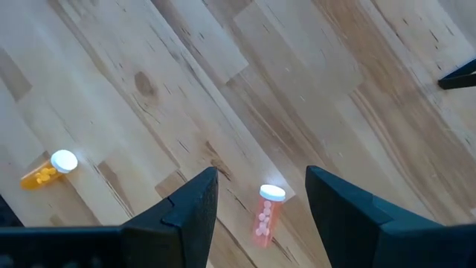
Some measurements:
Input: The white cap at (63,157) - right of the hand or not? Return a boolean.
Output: false
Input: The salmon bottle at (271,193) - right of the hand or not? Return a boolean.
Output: true
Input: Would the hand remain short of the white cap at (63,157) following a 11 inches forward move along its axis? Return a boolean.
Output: false
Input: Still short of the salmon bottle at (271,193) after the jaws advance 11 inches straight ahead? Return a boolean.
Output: false
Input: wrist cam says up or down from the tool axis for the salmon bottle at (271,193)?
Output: Per the wrist feed, pointing the jaws at the salmon bottle at (271,193) needs a move down.
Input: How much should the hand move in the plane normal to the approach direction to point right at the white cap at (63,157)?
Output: The sideways and vertical offset from the gripper's axis to the white cap at (63,157) is 8.6 inches to the left and 2.7 inches down.
